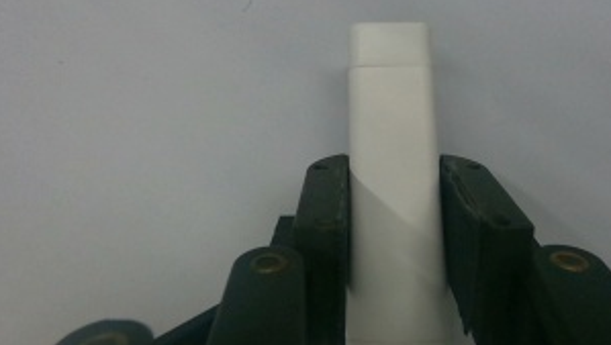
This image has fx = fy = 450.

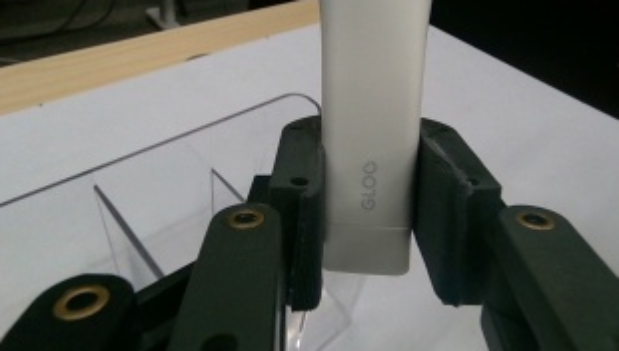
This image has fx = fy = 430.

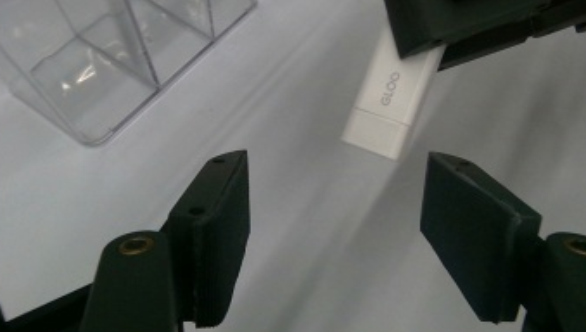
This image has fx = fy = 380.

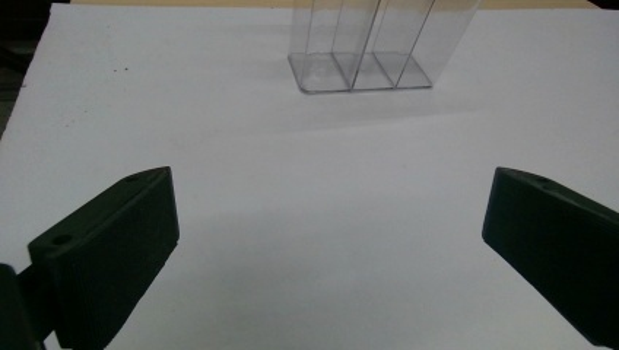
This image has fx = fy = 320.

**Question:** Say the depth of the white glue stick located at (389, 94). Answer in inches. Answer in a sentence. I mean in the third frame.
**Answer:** The white glue stick located at (389, 94) appears at a camera distance of 4.6 inches.

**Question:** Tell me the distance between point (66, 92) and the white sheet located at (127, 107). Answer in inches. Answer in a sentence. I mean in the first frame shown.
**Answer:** From point (66, 92) to the white sheet located at (127, 107) it is 0.7 inches.

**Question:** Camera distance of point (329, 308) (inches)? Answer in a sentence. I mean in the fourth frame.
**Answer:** The photo places point (329, 308) at a depth of 6.2 inches.

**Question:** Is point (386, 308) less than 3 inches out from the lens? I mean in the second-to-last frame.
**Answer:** No

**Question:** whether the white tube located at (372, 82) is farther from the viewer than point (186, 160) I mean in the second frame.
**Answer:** No

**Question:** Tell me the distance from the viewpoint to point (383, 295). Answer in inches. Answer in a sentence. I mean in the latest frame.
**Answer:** The camera sees point (383, 295) at a depth of 6.5 inches.

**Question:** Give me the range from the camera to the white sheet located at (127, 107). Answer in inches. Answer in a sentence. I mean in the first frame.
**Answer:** Measured from the camera, the white sheet located at (127, 107) is 4.9 inches away.

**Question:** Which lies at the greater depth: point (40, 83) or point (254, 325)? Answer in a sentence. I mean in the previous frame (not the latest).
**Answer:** Ranking point (40, 83) and point (254, 325) by depth, the farther comes out as point (40, 83).

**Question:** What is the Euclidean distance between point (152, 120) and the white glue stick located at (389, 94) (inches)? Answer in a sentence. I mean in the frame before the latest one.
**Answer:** Measured point to point, point (152, 120) and the white glue stick located at (389, 94) are 4.7 inches apart.

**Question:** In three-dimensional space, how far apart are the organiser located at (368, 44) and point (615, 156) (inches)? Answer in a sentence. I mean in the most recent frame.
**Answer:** The real-world distance between the organiser located at (368, 44) and point (615, 156) is approximately 9.1 inches.

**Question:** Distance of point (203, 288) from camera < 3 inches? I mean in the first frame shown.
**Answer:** No

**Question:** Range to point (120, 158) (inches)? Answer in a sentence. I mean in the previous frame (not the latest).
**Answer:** The distance from the camera to point (120, 158) comes out to 6.9 inches.

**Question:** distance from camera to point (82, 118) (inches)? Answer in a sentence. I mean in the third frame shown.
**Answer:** Point (82, 118) lies at roughly 7.2 inches from the camera.

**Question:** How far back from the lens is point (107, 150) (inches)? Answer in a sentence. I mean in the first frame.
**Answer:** The scene depth at point (107, 150) is 4.8 inches.

